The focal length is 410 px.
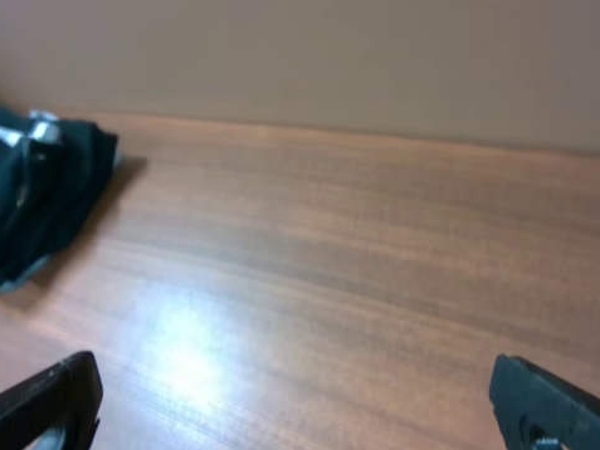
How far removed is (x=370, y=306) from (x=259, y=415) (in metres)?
0.141

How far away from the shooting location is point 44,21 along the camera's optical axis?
61.6cm

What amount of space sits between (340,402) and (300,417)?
0.037m

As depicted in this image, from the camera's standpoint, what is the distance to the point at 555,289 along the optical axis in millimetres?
361

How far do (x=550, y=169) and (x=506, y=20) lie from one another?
0.170m

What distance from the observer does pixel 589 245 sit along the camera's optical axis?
37.7 cm

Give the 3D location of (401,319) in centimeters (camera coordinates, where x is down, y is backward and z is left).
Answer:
(8.9, -38.0, -9.5)

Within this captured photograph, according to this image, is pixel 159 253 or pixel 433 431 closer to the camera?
pixel 433 431

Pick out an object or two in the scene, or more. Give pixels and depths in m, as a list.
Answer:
- plain wall (345, 49): 0.452 m

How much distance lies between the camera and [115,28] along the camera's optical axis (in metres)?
0.566

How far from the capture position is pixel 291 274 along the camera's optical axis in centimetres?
43.9

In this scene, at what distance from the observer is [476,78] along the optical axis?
0.418 metres

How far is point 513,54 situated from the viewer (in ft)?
1.259

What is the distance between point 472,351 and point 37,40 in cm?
77.5

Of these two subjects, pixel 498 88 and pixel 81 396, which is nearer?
pixel 81 396

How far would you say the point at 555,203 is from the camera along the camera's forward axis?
41.3 cm

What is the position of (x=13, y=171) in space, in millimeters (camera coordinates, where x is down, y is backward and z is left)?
(-66, -500, 352)

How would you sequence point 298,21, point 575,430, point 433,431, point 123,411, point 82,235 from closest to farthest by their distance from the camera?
1. point 575,430
2. point 433,431
3. point 123,411
4. point 298,21
5. point 82,235
